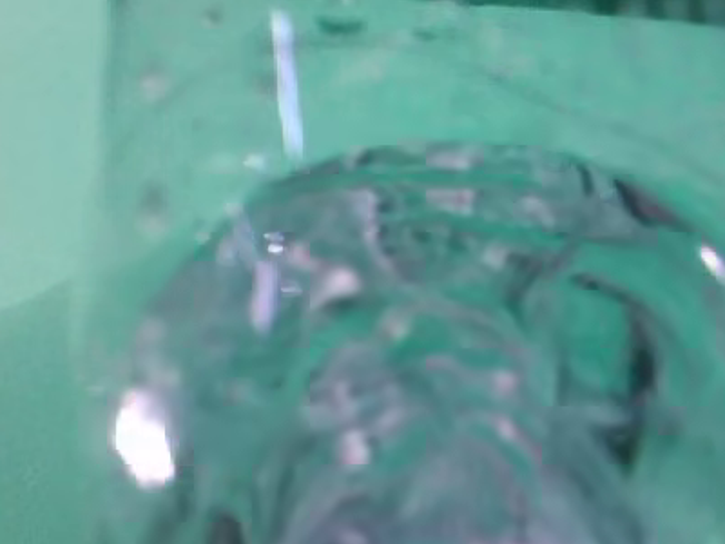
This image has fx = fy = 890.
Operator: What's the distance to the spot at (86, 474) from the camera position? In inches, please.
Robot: About 8.5 in.
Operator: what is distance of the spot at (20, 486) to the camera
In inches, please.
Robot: About 8.4 in.
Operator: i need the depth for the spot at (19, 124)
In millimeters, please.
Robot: About 365 mm.
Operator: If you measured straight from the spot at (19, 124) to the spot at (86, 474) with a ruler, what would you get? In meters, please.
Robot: About 0.196 m.
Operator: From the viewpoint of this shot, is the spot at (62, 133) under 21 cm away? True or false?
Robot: False.
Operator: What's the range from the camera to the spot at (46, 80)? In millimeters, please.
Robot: About 396 mm.
